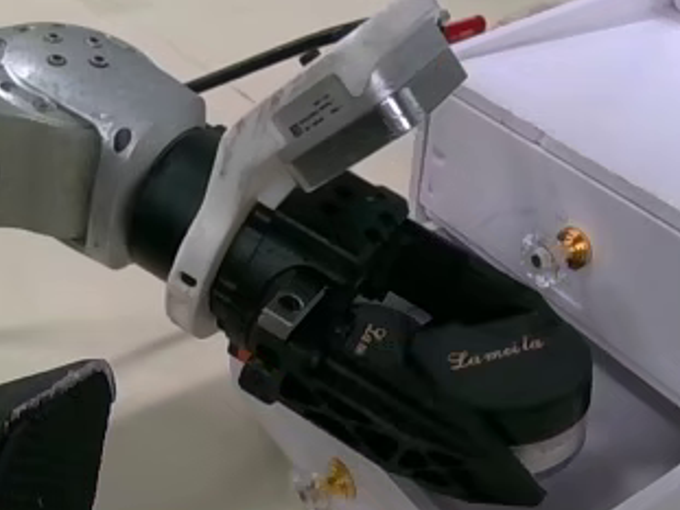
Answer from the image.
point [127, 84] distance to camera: 0.25 metres
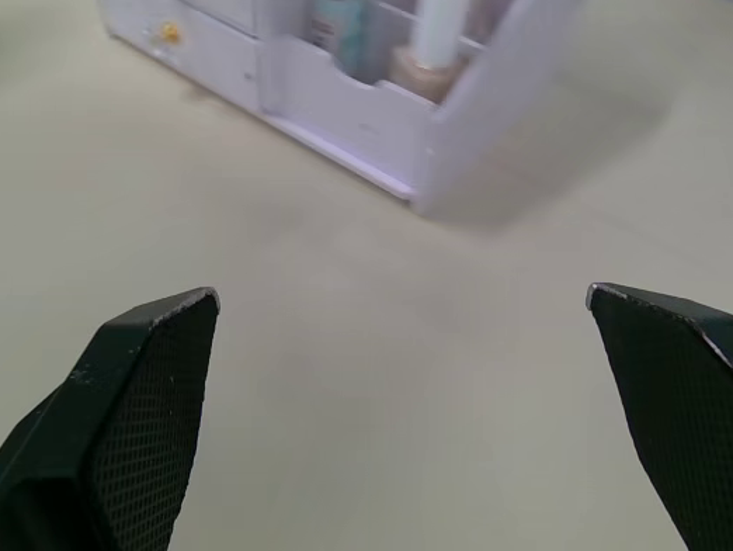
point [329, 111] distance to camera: 0.30 metres
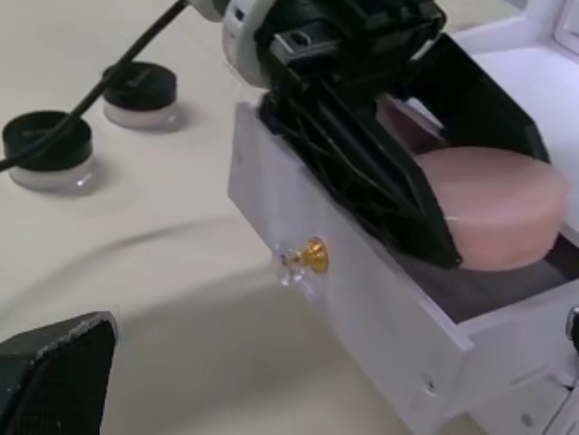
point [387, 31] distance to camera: 0.22 metres
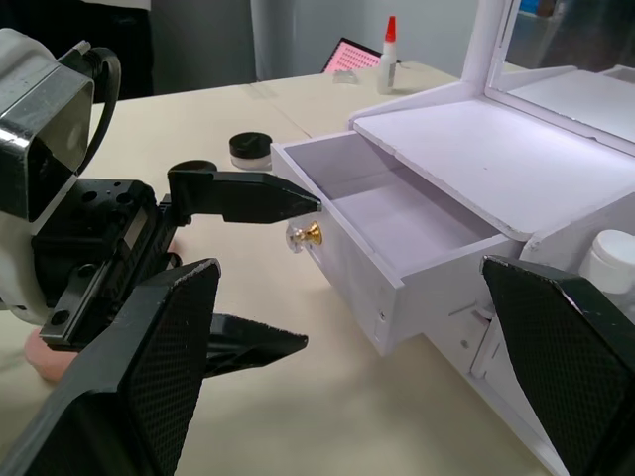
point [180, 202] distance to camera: 0.19 metres
